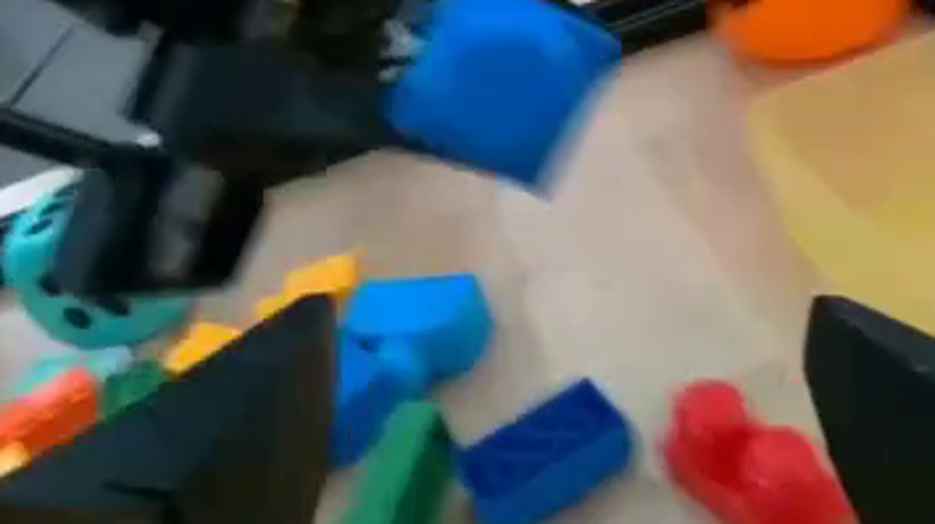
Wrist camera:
From one end to the other, the blue brick at (543, 459) is roughly 6.3 cm.
The blue brick at (543, 459) appears at a camera distance of 30.9 cm.
The real width of the blue brick at (543, 459) is roughly 3.7 cm.
